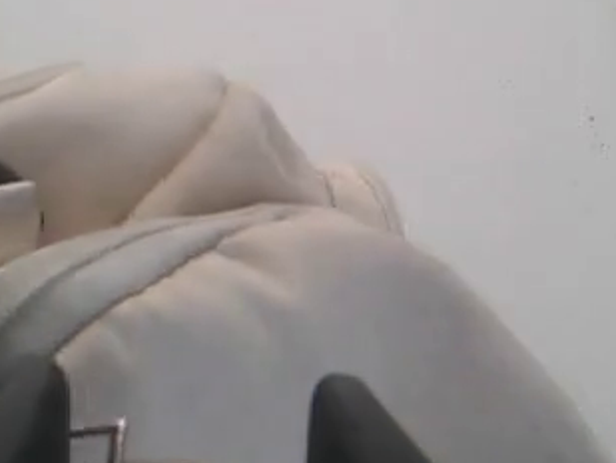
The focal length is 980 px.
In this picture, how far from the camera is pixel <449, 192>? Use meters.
0.484m
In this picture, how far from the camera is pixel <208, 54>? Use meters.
0.446m
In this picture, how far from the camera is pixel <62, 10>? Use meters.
0.416m
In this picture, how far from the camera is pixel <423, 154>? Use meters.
0.487m
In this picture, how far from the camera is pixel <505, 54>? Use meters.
0.549m
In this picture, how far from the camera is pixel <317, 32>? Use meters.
0.487m
